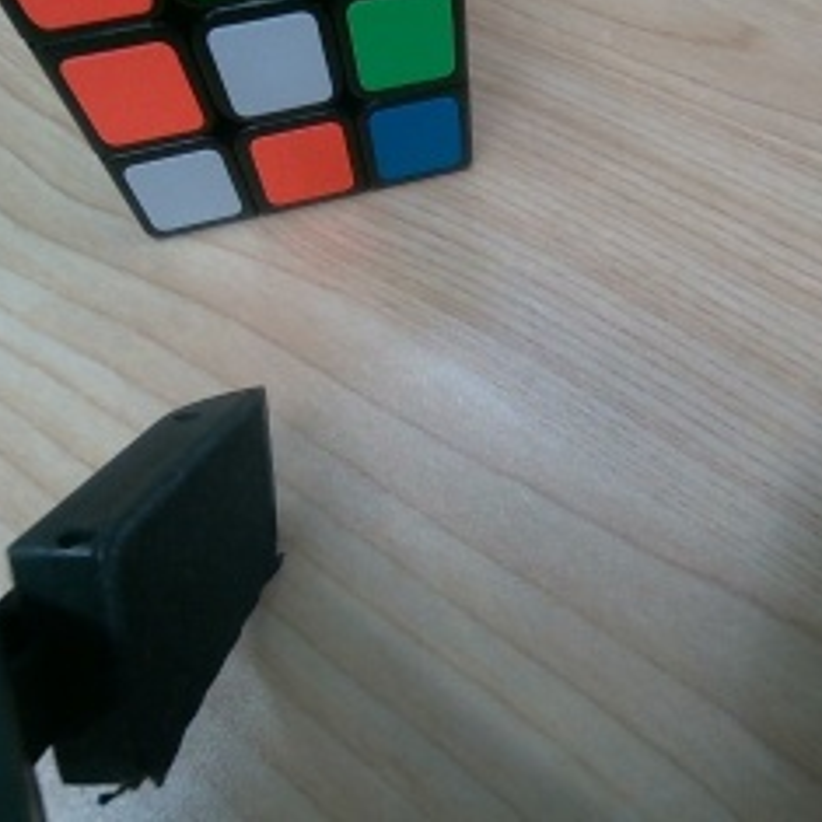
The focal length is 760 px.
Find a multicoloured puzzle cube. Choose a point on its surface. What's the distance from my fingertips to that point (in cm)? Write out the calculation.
Where the fingertips would meet: at (559, 446), depth: about 11.2 cm
Multicoloured puzzle cube: at (267, 96), depth: about 10.7 cm
Forward = object depth - fingertip depth = 10.7 - 11.2 = -0.5 cm
Right of the fingertips: about -4.1 cm
Down from the fingertips: about -5.0 cm
Distance = sqrt(forward^2 + right^2 + down^2) = sqrt((-0.5)^2 + (-4.1)^2 + (-5.0)^2) = 6.5 cm
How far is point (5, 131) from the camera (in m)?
0.138
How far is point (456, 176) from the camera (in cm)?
13.2
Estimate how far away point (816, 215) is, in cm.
12.7
